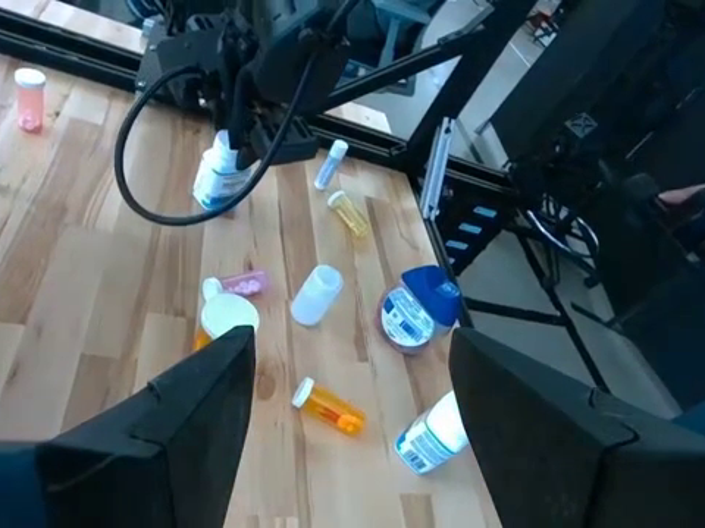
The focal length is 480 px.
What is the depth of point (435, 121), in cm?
72.0
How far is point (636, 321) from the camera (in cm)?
235.3
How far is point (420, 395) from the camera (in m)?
0.49
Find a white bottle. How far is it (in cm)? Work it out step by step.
Pixel: (431, 440)
Opposite edges: (420, 417), (452, 455)
Span in pixels = √((452 - 420)² + (455 - 417)²) = 50 px
Physical span ≈ 3.9 cm
Distance from the camera = focal length × physical span / span in pixels = 480 × 3.9 / 50 = 37.4 cm
